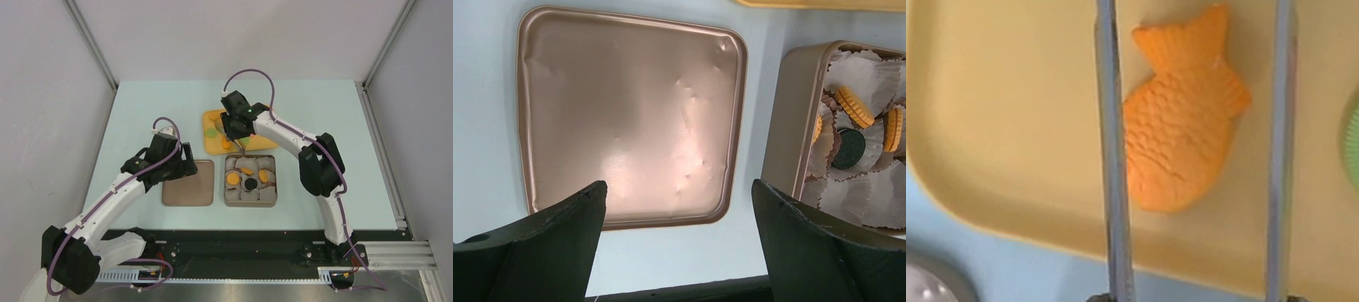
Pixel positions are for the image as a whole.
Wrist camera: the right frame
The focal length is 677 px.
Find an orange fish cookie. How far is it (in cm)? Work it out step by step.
Position in the image: (1182, 112)
Edge pixels: (1182, 22), (1193, 204)
Size in pixels = √((1193 - 1182)² + (204 - 22)²) = 182 px
Physical size ≈ 5.3 cm
Depth = focal length × physical size / size in pixels = 677 × 5.3 / 182 = 19.7 cm
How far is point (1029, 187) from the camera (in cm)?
22.5
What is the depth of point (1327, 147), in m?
0.209
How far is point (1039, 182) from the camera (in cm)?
22.4
